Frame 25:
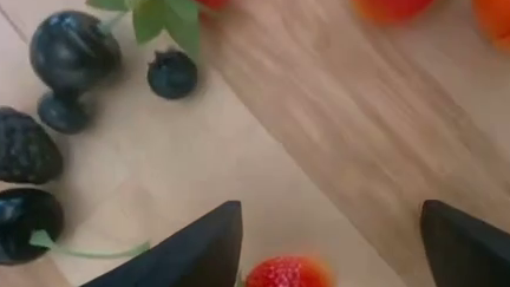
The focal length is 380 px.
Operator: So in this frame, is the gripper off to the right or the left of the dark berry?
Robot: right
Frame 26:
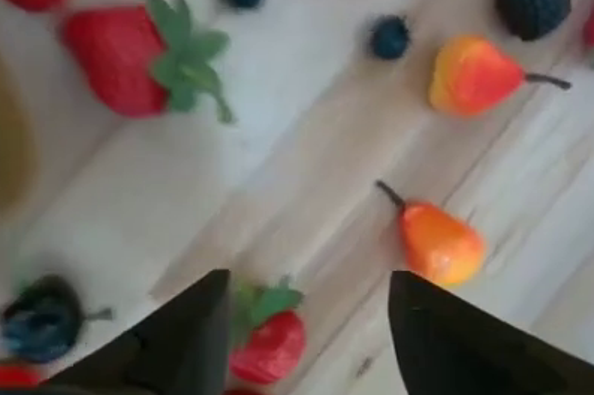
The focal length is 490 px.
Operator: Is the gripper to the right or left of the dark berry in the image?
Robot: left
